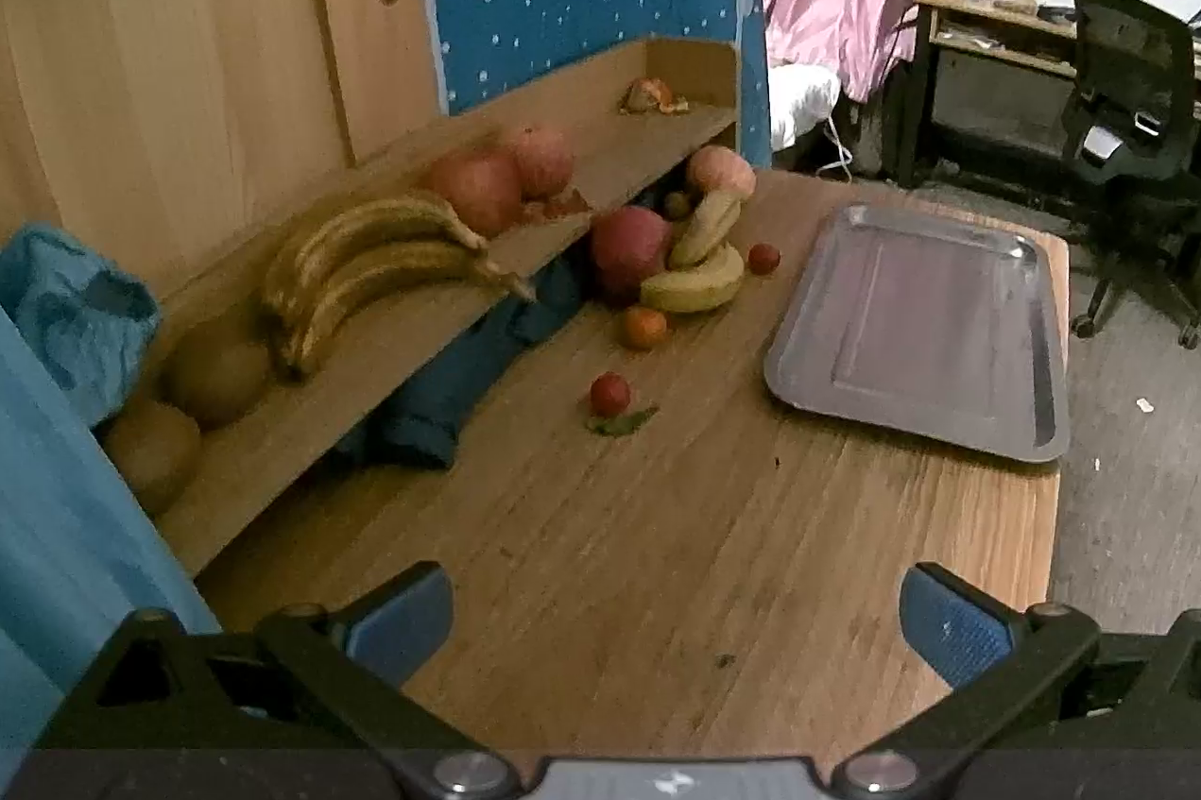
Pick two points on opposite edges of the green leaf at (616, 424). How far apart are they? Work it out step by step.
True span ≈ 3.7 cm
Edges: (590, 429), (650, 419)
Span in the image = sqrt((650 - 590)^2 + (429 - 419)^2) = 61 px
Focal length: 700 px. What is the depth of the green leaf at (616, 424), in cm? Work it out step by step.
Depth = focal length * true span / span in the image = 700 * 3.7 / 61 = 42.5 cm
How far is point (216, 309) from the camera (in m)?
0.33
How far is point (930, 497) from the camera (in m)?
0.38
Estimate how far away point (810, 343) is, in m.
0.48
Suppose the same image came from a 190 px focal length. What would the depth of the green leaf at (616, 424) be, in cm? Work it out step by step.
Depth = focal length * true span / span in the image = 190 * 3.7 / 61 = 11.5 cm
